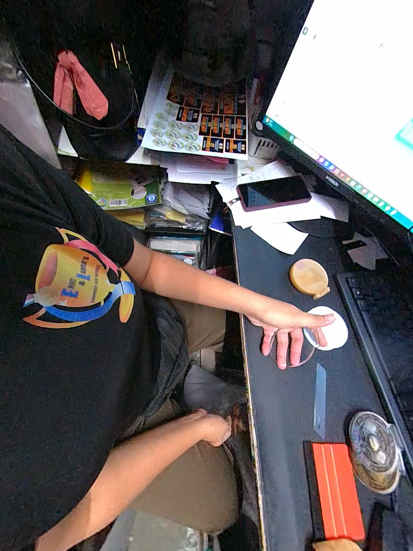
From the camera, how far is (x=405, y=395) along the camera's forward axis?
322 millimetres

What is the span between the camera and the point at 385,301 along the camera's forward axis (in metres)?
0.385

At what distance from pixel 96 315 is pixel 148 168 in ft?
1.901

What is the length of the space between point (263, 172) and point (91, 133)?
1.352 feet

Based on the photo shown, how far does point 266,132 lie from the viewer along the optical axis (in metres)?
0.469

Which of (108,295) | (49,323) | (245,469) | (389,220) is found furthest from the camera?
(245,469)

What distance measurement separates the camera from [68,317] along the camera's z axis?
0.558 ft

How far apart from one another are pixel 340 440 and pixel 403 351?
0.200 metres

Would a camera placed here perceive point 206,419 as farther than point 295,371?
Yes

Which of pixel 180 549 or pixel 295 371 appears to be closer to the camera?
pixel 295 371

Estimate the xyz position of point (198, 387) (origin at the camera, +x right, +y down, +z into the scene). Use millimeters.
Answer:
(-26, 369, 630)

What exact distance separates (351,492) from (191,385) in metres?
0.473

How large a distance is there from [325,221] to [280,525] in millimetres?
538

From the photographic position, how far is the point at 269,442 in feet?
0.939

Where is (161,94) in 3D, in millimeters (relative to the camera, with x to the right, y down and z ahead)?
(-113, -455, 481)

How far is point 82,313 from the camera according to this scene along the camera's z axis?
18.0 cm

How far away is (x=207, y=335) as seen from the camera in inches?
20.79

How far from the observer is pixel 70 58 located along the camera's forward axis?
1.018 ft

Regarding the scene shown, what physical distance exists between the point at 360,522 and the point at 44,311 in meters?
0.469

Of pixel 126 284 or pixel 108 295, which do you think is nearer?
pixel 108 295

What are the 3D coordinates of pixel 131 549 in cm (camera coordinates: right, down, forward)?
(-26.1, 95.8, 66.9)

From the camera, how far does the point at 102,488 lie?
27.2cm

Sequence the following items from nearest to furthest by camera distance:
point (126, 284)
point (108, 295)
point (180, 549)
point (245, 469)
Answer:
point (108, 295)
point (126, 284)
point (245, 469)
point (180, 549)
